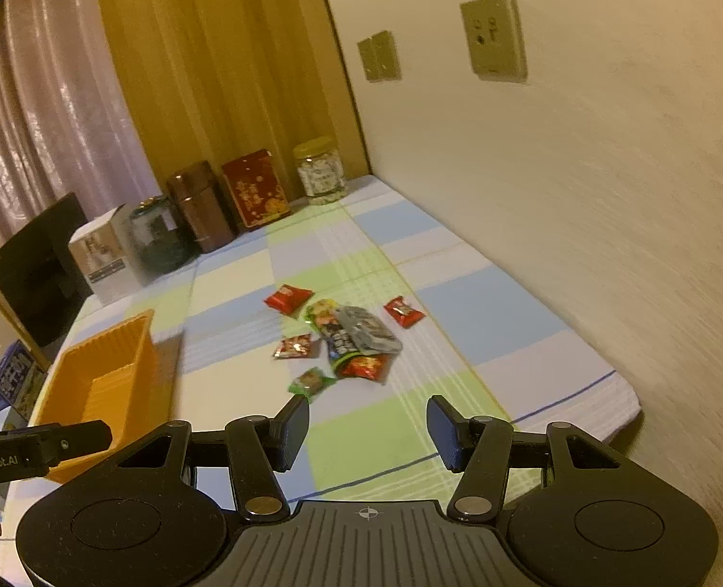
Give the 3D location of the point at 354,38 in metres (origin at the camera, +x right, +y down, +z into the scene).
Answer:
(-0.017, -0.531, 0.606)

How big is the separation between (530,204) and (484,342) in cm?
15.9

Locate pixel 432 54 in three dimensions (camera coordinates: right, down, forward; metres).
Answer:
(0.091, -0.318, 0.389)

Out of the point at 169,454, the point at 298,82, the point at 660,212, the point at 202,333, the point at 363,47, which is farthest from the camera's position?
the point at 298,82

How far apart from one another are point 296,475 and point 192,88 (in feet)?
2.631

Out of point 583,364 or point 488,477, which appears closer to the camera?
point 488,477

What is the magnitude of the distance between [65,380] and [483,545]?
636 millimetres

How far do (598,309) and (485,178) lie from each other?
0.214 meters

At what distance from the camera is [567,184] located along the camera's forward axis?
0.912ft

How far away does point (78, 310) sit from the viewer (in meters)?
0.863

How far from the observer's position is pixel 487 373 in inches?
12.84

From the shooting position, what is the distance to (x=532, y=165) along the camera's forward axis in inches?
12.39

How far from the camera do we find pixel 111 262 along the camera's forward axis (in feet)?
2.169

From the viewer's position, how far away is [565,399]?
0.901 feet

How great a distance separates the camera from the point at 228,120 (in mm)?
721

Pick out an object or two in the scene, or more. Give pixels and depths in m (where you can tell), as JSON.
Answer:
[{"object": "dark monitor", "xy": [38, 272]}, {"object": "green packet", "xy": [312, 381], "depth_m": 0.361}]

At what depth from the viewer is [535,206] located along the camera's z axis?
33.9cm
